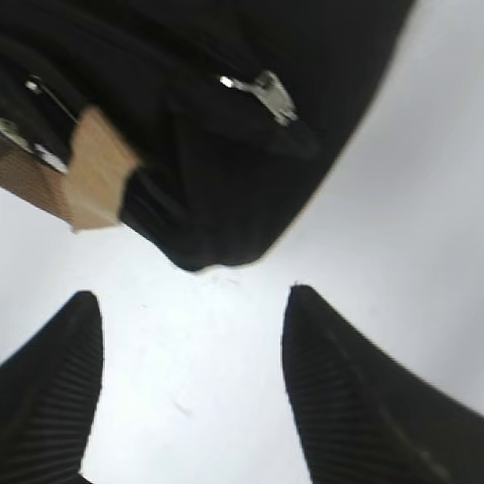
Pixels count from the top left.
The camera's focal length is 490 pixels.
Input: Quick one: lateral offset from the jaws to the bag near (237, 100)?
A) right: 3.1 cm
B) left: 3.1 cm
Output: A
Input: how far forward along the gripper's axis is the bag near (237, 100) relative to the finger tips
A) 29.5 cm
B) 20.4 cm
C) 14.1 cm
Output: B
